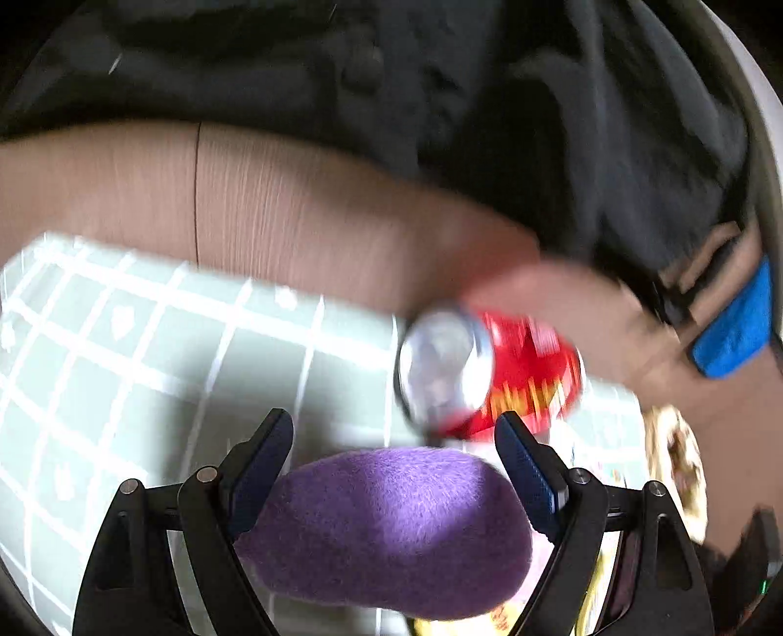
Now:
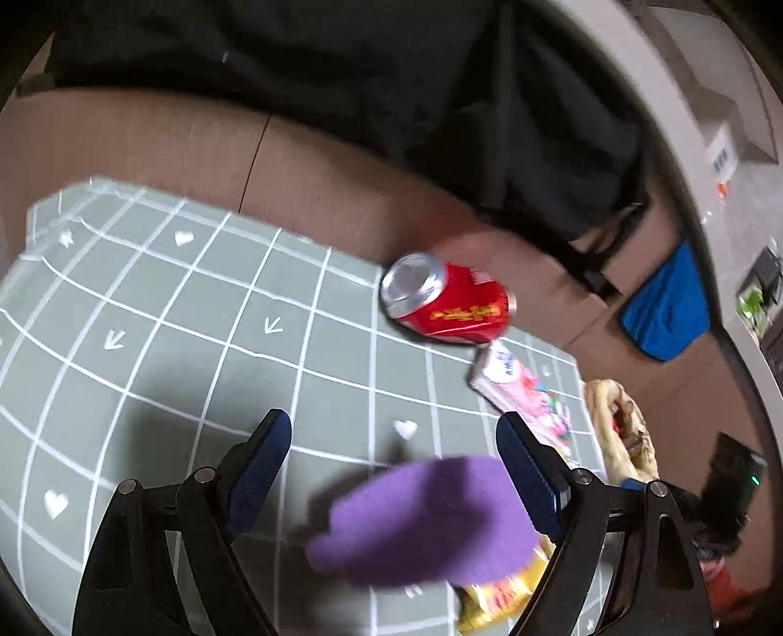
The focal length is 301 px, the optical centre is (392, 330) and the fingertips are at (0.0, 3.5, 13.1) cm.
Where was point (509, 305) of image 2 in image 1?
[579, 376]
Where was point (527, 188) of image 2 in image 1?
[618, 215]
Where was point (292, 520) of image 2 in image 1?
out of view
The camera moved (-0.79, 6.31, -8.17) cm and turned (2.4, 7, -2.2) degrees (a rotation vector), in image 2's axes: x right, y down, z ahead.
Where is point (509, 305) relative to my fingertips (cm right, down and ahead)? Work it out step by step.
Same point in image 1: (579, 376)
Lens distortion: too large to triangulate
Depth: about 25.4 cm
Right of the camera: about 10.4 cm
Down from the camera: about -2.3 cm
Offset = (right, down, depth) - fingertips = (10.4, -2.3, 25.4) - (0.0, 3.5, 13.1) = (10.4, -5.8, 12.3) cm
Between the fingers? no
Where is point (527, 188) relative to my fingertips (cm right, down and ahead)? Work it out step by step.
Same point in image 1: (618, 215)
Lens distortion: too large to triangulate
Depth: about 20.9 cm
Right of the camera: about 11.0 cm
Down from the camera: about -11.7 cm
Offset = (right, down, depth) - fingertips = (11.0, -11.7, 20.9) - (0.0, 3.5, 13.1) = (11.0, -15.2, 7.8) cm
Between the fingers? no
